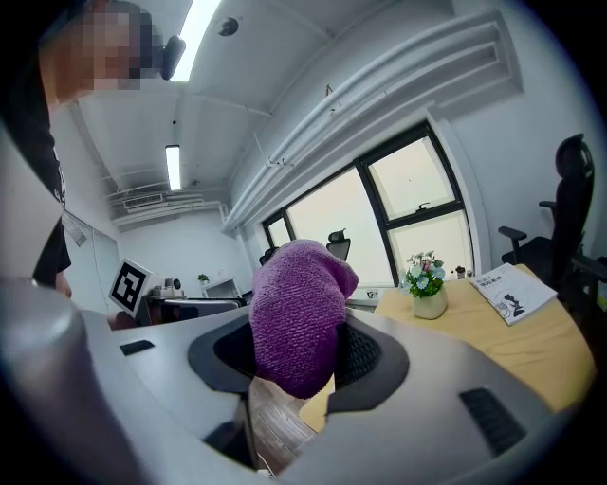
Is pixel (x=205, y=212) at less than 2 m from the camera?
=> no
Tell me how far it is between pixel (x=235, y=261) and pixel (x=205, y=212). (in m)
=> 1.61 m
In this picture, how far from the camera is pixel (x=213, y=235) (m)?
=> 3.55 m
How far are pixel (x=367, y=293) and pixel (x=213, y=235) from each other (m)?
=> 3.77 m
Which lies at the greater depth: pixel (x=186, y=161) or pixel (x=396, y=164)?
=> pixel (x=186, y=161)
What's the difference between how far pixel (x=235, y=261) is and how far pixel (x=367, y=293) is from the camera (m)?
=> 2.12 m
Estimate the distance that separates pixel (x=205, y=121) and pixel (x=186, y=161). (in m)
=> 1.02 m
